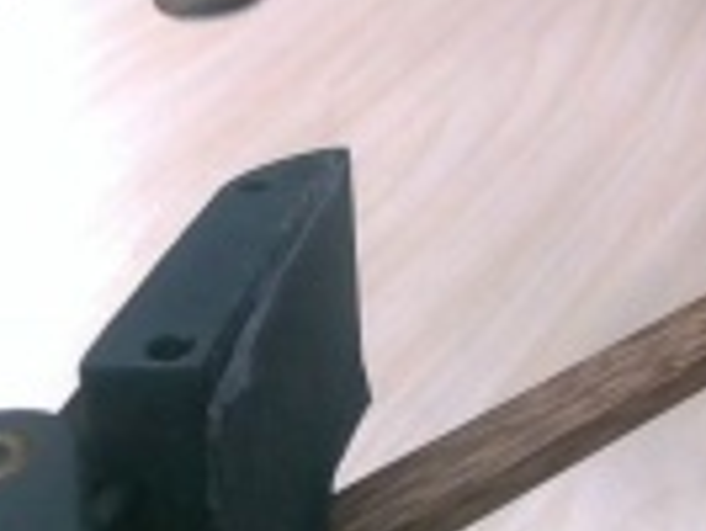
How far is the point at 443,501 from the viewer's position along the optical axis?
0.097m

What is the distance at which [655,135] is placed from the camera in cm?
38.4

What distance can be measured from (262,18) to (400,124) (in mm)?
98

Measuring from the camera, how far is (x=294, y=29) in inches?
18.28

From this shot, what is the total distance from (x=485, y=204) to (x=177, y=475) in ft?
1.002

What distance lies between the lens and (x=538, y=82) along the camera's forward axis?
1.364ft

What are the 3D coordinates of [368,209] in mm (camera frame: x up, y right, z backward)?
(18, 7, -375)

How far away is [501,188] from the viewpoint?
373 millimetres

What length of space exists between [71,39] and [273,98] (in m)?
0.100

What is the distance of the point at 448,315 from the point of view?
336 millimetres

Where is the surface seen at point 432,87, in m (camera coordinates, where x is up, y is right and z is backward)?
(0.066, 0.030, -0.421)

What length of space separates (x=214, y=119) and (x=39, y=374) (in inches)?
4.75

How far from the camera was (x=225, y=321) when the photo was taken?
0.238 feet

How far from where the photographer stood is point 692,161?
370mm

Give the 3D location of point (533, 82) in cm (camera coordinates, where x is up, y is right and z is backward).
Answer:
(6.8, 6.7, -41.6)

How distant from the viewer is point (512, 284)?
0.341 metres
